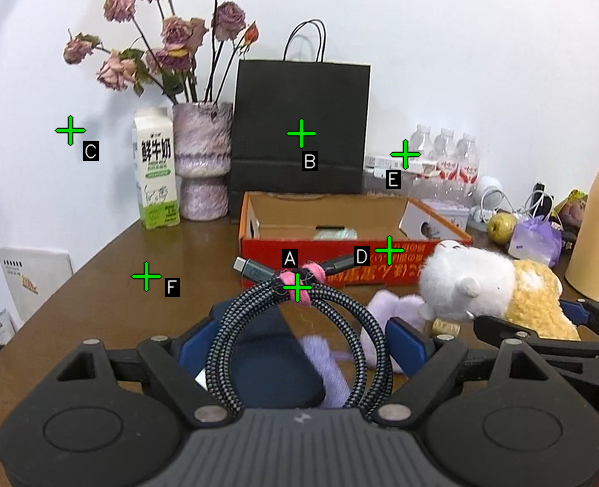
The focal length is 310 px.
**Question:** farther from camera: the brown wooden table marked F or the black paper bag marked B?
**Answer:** Probably the black paper bag.

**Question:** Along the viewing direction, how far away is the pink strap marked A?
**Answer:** Estimated at 15.3 centimeters.

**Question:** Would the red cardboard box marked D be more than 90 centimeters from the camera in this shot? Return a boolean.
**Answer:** false

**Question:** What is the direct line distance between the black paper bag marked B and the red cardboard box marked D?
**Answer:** Close to 29.6 centimeters.

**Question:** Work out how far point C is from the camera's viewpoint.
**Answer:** Looks like 63.3 centimeters.

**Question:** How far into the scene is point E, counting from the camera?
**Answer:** Approximately 67.7 centimeters.

